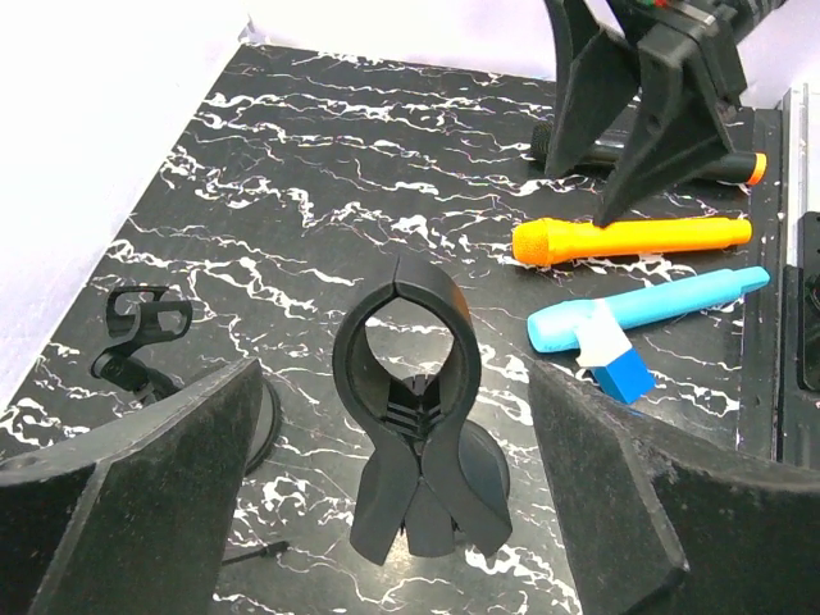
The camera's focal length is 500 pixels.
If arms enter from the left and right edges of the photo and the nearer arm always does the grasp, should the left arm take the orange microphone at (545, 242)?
no
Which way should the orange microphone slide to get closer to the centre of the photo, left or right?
left
